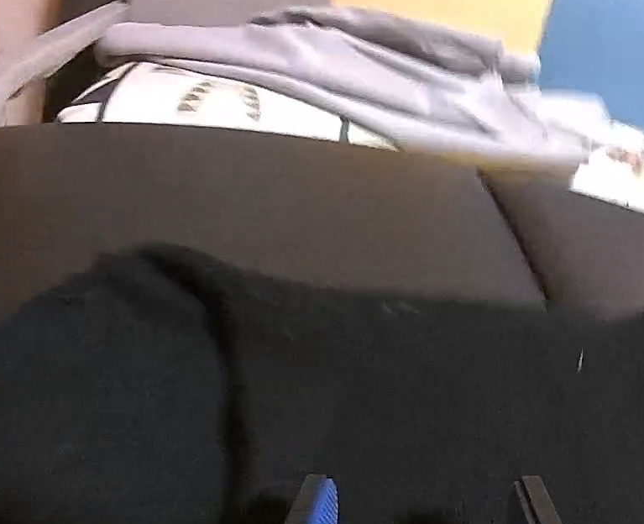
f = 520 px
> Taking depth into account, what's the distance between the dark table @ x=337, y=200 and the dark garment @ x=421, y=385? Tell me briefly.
Roughly 157 mm.
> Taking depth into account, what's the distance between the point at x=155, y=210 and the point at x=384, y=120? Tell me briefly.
Roughly 442 mm.
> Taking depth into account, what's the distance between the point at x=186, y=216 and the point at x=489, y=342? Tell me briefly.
Roughly 169 mm.
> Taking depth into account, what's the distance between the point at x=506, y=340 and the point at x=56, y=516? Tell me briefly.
Roughly 166 mm.
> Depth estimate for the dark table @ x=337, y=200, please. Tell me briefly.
About 302 mm from the camera.
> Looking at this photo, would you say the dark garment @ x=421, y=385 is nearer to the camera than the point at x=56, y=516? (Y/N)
N
